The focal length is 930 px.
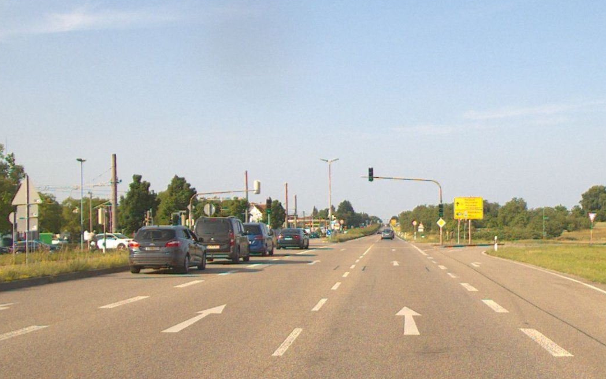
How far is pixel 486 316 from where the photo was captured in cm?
1562

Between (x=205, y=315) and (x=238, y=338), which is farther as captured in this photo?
(x=205, y=315)

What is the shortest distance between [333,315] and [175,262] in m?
13.9

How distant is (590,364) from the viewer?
10009 mm

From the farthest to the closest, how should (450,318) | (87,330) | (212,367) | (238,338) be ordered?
(450,318) > (87,330) > (238,338) > (212,367)

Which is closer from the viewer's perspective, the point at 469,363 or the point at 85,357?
the point at 469,363

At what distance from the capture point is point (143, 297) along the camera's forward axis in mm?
19568

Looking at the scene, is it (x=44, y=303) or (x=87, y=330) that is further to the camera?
(x=44, y=303)

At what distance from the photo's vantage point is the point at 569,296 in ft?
66.9

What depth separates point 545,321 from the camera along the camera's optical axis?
14703mm

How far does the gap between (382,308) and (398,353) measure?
6.31 metres

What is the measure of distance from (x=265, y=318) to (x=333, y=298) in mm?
4309

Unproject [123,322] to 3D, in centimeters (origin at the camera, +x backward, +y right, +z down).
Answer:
(-1474, -275, 197)

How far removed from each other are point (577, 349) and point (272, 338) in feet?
13.2

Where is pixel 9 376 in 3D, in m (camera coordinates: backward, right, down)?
(-9.53, -2.87, 1.77)

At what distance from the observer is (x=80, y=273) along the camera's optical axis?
27643 millimetres

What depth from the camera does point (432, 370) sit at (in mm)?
9720

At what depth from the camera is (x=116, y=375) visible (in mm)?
9600

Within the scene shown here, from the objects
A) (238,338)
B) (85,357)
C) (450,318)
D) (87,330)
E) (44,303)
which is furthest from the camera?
(44,303)

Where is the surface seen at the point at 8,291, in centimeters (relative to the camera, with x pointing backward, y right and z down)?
(-2194, -662, 222)

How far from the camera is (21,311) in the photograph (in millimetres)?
16606

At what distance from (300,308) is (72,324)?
433 cm

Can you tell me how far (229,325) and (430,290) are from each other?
881 cm
